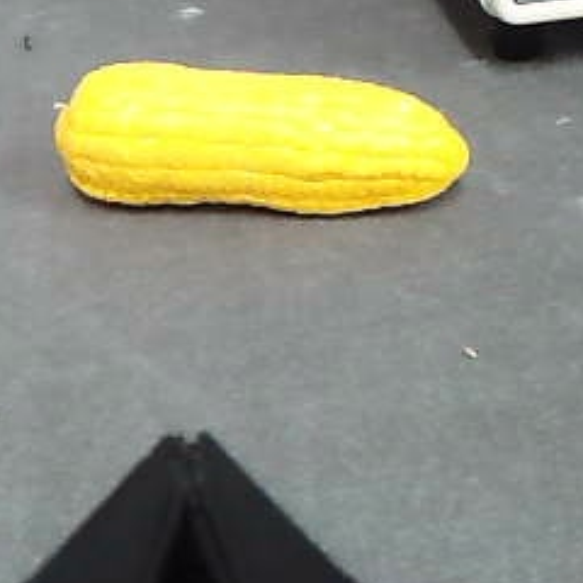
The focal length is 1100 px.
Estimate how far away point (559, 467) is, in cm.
26.9
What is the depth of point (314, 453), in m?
0.28
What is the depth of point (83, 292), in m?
0.34
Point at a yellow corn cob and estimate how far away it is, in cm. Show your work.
Location: (149, 132)
Opposite edges: (56, 129), (466, 148)
Apparent size = sqrt((466 - 56)^2 + (148 - 129)^2) = 410 px
True size: about 13.5 cm
Depth = focal length * true size / apparent size = 1100 * 13.5 / 410 = 36.2 cm
